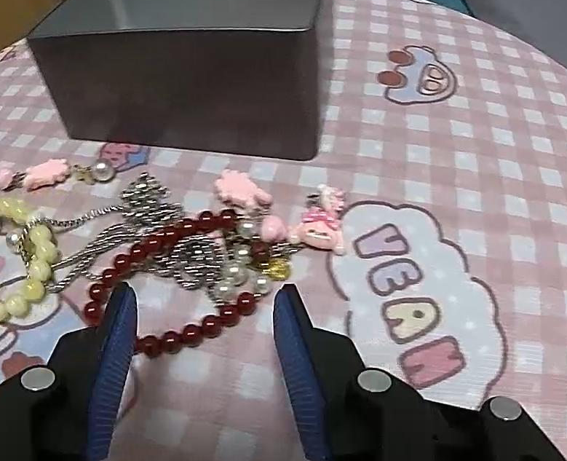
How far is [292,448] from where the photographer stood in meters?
0.132

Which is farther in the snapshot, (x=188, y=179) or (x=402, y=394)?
(x=188, y=179)

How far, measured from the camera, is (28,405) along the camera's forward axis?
6.5 centimetres

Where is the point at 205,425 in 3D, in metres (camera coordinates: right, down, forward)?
(-0.023, 0.064, 0.136)

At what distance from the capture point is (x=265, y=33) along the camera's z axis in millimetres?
159

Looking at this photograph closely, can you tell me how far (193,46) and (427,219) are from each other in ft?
0.394

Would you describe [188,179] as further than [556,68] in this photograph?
No

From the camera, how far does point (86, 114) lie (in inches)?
8.29

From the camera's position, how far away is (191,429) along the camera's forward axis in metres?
0.135

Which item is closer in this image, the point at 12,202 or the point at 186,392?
the point at 186,392

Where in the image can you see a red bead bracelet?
(183,249)

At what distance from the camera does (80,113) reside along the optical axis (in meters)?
0.212

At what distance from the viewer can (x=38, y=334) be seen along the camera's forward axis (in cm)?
15.5

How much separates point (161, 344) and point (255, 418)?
42 millimetres

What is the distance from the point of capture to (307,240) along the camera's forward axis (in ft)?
0.579

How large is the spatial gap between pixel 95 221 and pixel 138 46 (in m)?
0.081

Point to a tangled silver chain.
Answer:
[146, 213]

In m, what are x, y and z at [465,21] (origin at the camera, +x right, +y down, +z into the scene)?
(0.143, -0.149, 0.292)

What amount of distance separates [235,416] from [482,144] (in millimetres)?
171

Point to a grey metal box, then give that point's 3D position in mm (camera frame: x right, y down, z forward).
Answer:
(197, 89), at (-36, -61, 186)
